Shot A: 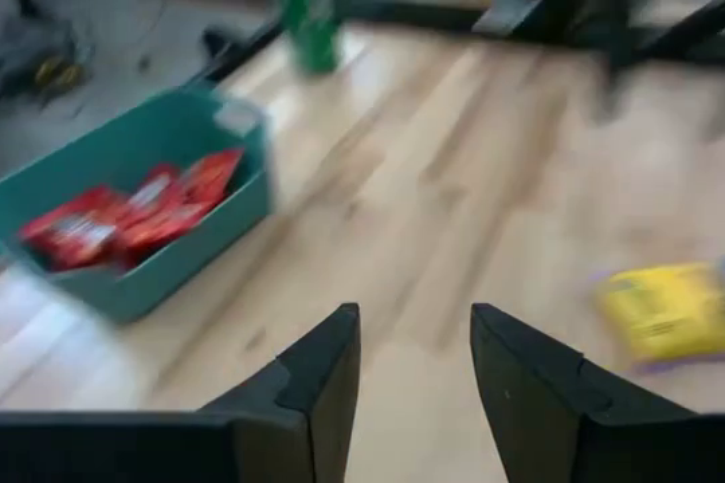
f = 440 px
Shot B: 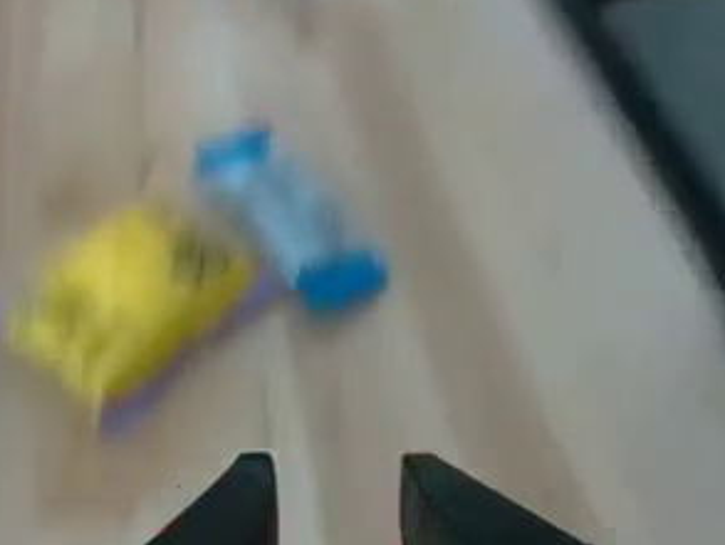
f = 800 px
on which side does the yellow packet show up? left
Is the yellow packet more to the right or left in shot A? right
